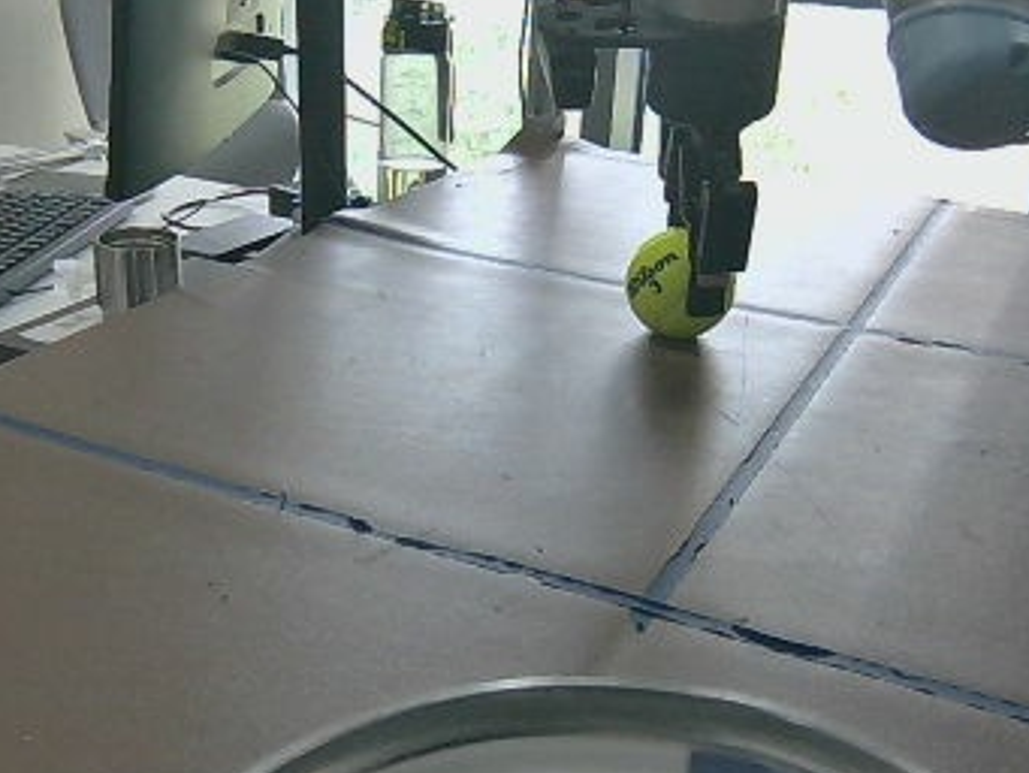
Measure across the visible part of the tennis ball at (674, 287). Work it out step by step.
True size ~ 6.4 cm
Edges: (637, 248), (710, 325)
Apparent size = sqrt((710 - 637)**2 + (325 - 248)**2) = 106 px
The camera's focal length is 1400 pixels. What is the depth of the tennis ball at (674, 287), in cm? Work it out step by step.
Depth = focal length * true size / apparent size = 1400 * 6.4 / 106 = 84.5 cm
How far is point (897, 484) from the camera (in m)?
0.696
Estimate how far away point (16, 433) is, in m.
0.700
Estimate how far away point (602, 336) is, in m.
0.878
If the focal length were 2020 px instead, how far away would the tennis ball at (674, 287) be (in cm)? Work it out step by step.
Depth = focal length * true size / apparent size = 2020 * 6.4 / 106 = 122.0 cm
